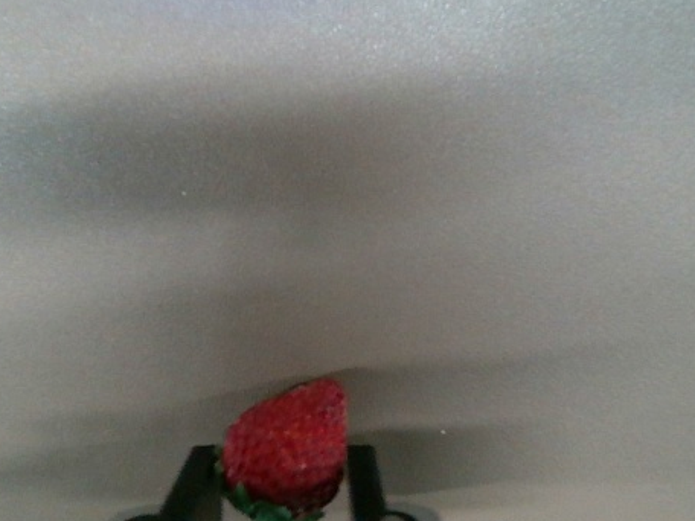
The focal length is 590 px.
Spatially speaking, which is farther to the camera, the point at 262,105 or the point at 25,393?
the point at 25,393

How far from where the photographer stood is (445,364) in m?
0.15

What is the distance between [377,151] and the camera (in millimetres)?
136

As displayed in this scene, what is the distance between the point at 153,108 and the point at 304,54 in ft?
0.12

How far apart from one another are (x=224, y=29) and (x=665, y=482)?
0.531 ft

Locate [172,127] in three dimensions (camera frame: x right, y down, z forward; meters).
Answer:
(-0.040, -0.031, 0.135)

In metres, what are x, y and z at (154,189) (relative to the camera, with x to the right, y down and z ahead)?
(-0.046, -0.017, 0.139)

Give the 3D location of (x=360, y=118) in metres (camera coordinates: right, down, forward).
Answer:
(0.003, -0.032, 0.134)

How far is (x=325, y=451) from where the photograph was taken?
137 millimetres

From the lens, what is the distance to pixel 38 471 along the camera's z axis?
0.541 feet

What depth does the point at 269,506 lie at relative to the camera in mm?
133

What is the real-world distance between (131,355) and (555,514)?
124 mm

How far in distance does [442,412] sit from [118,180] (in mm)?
101

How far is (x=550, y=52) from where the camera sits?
12.9 cm

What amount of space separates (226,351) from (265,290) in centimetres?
2.0

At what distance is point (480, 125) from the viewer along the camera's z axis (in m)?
0.13

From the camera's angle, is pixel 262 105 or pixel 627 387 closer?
pixel 262 105

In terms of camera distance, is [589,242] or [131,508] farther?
[131,508]

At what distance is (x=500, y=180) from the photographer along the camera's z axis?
0.452 feet

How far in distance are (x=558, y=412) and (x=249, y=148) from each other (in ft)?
0.34

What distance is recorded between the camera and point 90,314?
0.15 metres
